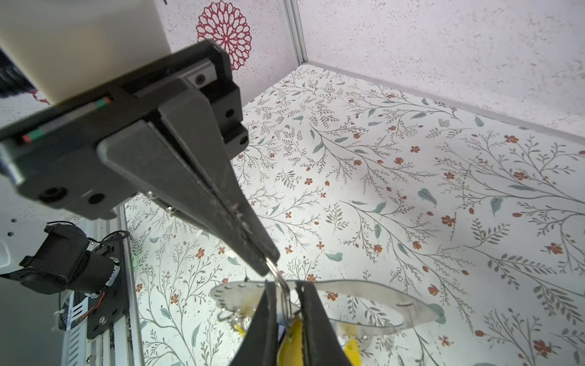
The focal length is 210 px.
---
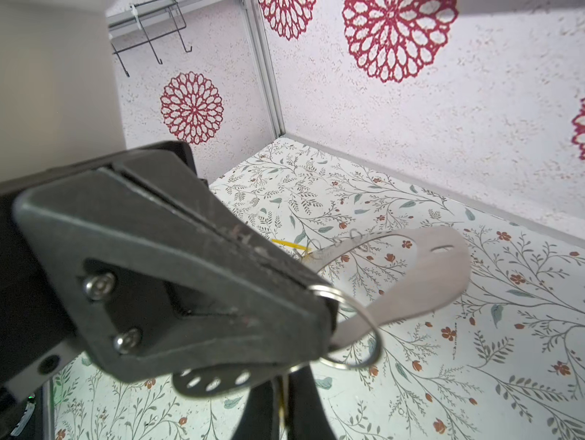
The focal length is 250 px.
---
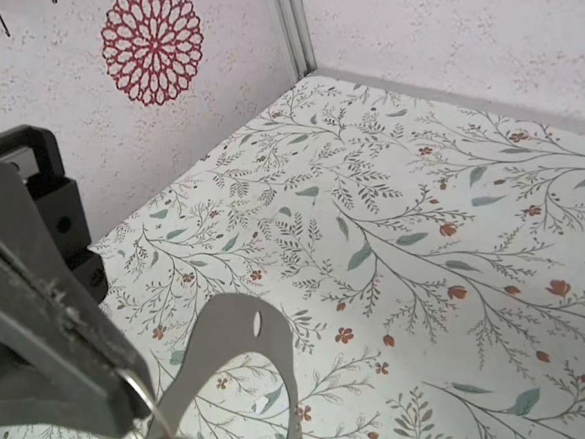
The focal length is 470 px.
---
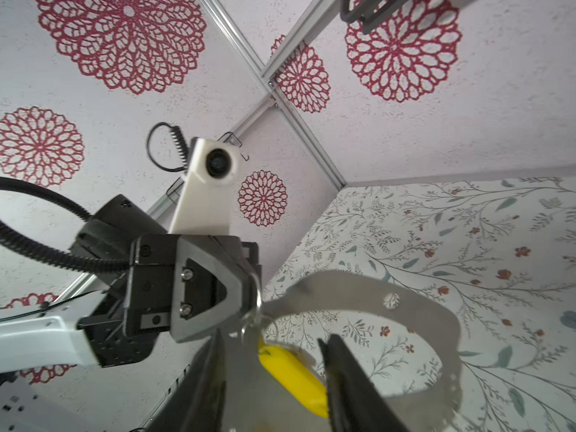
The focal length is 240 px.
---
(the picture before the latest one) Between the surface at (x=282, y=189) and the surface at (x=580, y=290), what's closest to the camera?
The surface at (x=580, y=290).

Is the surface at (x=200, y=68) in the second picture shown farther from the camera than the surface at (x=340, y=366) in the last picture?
Yes.

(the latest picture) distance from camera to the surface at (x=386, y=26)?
17.1 inches.

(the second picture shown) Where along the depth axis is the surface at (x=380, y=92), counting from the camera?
20.4 inches.

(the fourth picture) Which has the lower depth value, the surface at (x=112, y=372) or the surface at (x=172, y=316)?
The surface at (x=172, y=316).

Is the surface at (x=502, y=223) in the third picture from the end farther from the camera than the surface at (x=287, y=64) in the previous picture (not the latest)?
No.

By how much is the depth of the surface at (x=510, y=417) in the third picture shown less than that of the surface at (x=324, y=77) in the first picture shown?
10.9 inches.

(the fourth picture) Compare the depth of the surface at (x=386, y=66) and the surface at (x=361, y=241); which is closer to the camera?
The surface at (x=386, y=66).

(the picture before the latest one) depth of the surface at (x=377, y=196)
22.3 inches.

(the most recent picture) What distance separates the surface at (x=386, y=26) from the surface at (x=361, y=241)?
15.7 inches.

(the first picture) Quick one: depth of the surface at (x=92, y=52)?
3.1 inches.

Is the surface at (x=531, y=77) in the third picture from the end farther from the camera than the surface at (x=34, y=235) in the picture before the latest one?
Yes.

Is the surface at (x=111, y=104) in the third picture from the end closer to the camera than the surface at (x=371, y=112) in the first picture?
Yes.

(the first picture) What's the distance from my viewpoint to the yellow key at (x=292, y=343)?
3.1 inches.

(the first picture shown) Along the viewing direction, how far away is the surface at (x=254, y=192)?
17.5 inches.

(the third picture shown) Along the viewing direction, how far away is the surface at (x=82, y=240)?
6.7 inches.

